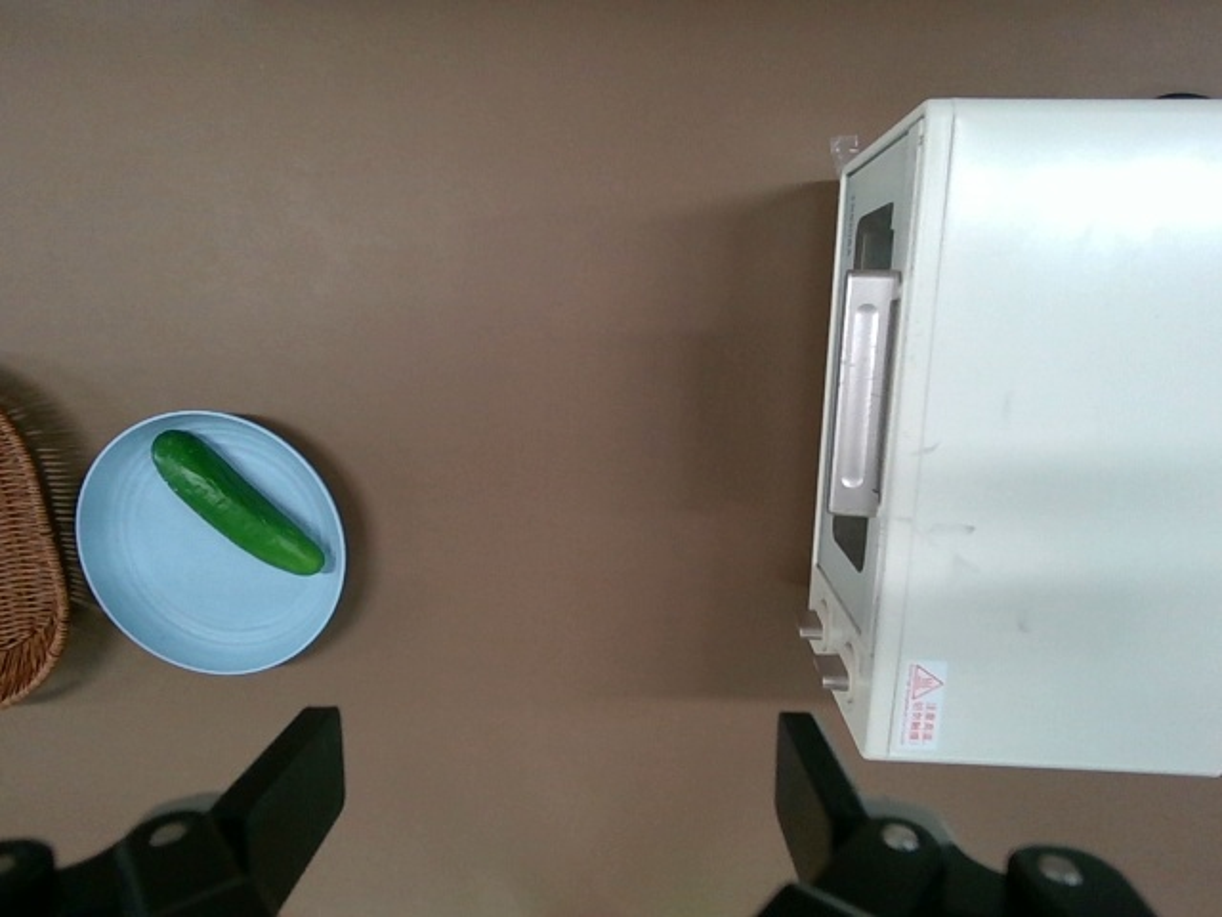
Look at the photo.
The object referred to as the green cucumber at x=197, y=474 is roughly 16 cm long.
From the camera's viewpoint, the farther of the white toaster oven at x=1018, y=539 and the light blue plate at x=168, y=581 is the light blue plate.
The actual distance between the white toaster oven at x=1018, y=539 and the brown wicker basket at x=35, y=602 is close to 76 cm.
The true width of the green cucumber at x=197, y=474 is 4 cm.
